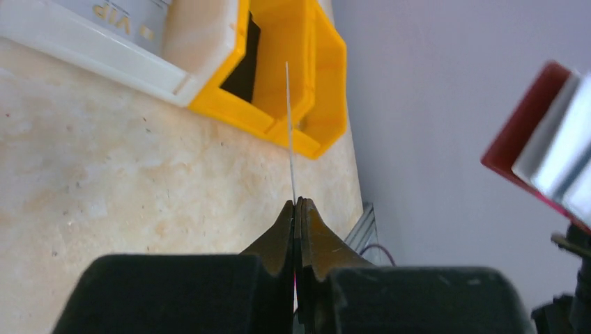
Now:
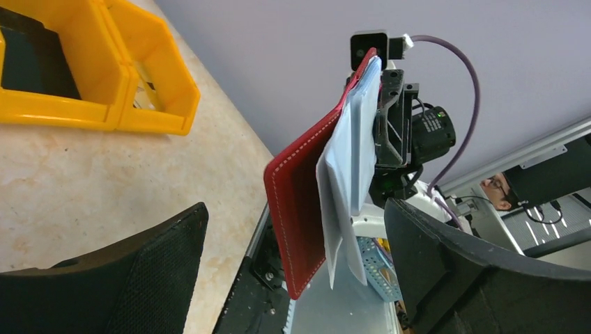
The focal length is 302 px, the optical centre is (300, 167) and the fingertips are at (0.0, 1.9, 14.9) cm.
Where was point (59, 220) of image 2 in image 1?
[193, 213]
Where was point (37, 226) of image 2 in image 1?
[177, 214]
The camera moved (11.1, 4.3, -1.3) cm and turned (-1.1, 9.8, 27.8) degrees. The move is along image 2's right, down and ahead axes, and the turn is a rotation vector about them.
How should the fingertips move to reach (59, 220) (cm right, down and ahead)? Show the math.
Same point in image 1: (193, 213)
Lens distortion: small
Without the rotation = (193, 213) rotated by (1.1, -9.8, -27.8) degrees = (169, 271)
Disparity in x = 169 - 59 = 110 px
Pixels from centre = 169 - 300 = -131 px
Depth = (focal length · move right - pixels from centre · move ahead) / disparity = (302 · 11.1 - (-131) · (-1.3)) / 110 = (3352.2 - 170.3) / 110 = 3181.9 / 110 = 28.9 cm
Right of the camera ≈ -23.4 cm
Down from the camera ≈ 5.2 cm
From the fingertips = (right, down, depth) - fingertips = (-23.4, 5.2, 28.9) - (0.0, 1.9, 14.9) = (-23.4, 3.3, 14.0) cm
Between the fingers? no
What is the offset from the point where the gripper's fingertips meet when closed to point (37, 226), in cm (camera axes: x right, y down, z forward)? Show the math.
Same point in image 1: (177, 214)
Lens distortion: small
Without the rotation = (177, 214) rotated by (1.1, -9.8, -27.8) degrees = (154, 281)
Disparity in x = 154 - 37 = 117 px
Pixels from centre = 154 - 300 = -146 px
Depth = (focal length · move right - pixels from centre · move ahead) / disparity = (302 · 11.1 - (-146) · (-1.3)) / 117 = (3352.2 - 189.8) / 117 = 3162.4 / 117 = 27.0 cm
Right of the camera ≈ -23.8 cm
Down from the camera ≈ 5.4 cm
From the fingertips = (right, down, depth) - fingertips = (-23.8, 5.4, 27.0) - (0.0, 1.9, 14.9) = (-23.8, 3.5, 12.1) cm
Between the fingers? no
